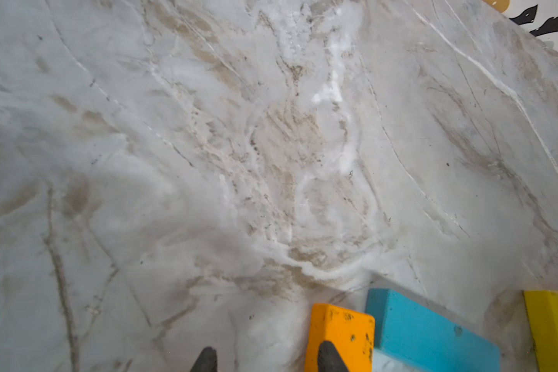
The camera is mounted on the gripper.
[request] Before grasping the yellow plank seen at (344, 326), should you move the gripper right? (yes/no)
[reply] Yes
